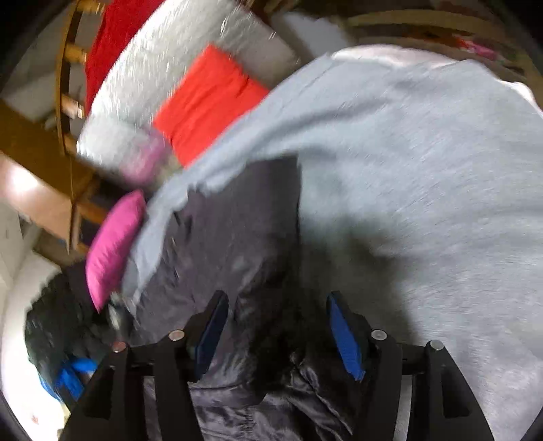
What distance is the orange cushion @ (210, 102) from the camera at? Round it.
Answer: ~22 inches
Taking depth into account, what's the distance between the jacket @ (238, 244) and the orange cushion @ (210, 102)? Round it.
Answer: ~24 inches
What is the distance between point (362, 206) and point (227, 280), measured point to point? Round it.
Answer: ~5 inches
Which is nearer to the camera, would you say: the jacket @ (238, 244) or point (380, 346)?
Answer: point (380, 346)
I'm trying to figure out if point (362, 206) or point (239, 351) is closer to the camera. Which?
Answer: point (239, 351)
Point (285, 240) — depth? Round it.
Answer: ~6 inches
Tell me: point (227, 280) or point (133, 96), which is nearer the camera?
Answer: point (227, 280)
